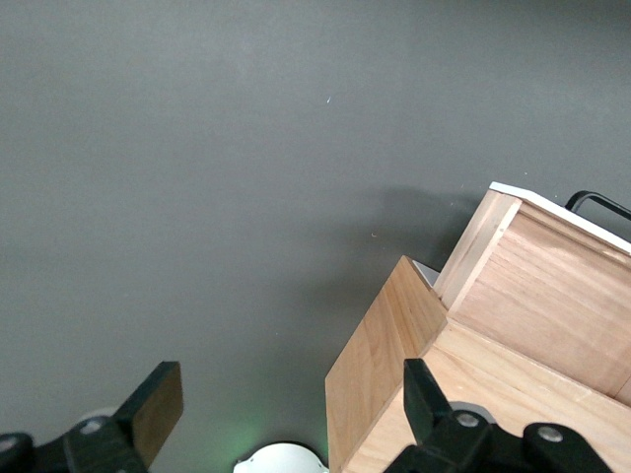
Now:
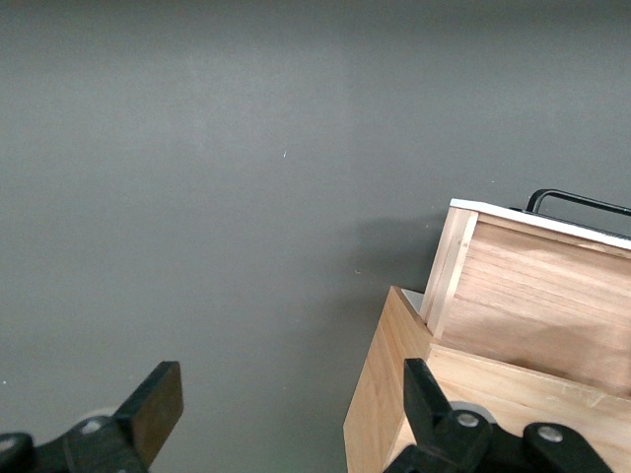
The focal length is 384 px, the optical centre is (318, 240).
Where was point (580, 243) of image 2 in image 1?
[604, 250]
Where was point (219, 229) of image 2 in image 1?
[244, 163]
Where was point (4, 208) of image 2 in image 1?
[16, 93]
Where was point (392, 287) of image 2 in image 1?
[404, 256]
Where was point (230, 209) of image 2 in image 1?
[260, 145]
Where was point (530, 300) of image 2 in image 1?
[540, 294]
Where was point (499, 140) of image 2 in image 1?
[543, 133]
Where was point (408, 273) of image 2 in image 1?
[421, 246]
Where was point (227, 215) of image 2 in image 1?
[255, 151]
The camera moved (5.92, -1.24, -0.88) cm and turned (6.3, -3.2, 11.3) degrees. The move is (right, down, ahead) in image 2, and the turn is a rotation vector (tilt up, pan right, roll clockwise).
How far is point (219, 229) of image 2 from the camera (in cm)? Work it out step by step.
In image 1: (244, 163)
Lens distortion: small
Without the rotation = (244, 163) rotated by (-6.3, 3.2, -11.3) degrees = (258, 220)
Parallax in x = 258 - 219 = 39 px
Pixels from centre = 258 - 318 = -60 px
Depth = (focal length * move right - pixels from centre * move ahead) / parallax = (384 * 5.92 - (-60) * (-0.88)) / 39 = (2273.28 - 52.8) / 39 = 2220.48 / 39 = 56.9 cm
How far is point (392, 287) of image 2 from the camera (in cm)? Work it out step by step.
In image 1: (404, 256)
Lens distortion: small
Without the rotation = (404, 256) rotated by (-6.3, 3.2, -11.3) degrees = (433, 279)
Parallax in x = 433 - 392 = 41 px
Pixels from centre = 433 - 318 = 115 px
Depth = (focal length * move right - pixels from centre * move ahead) / parallax = (384 * 5.92 - 115 * (-0.88)) / 41 = (2273.28 - (-101.2)) / 41 = 2374.48 / 41 = 57.9 cm
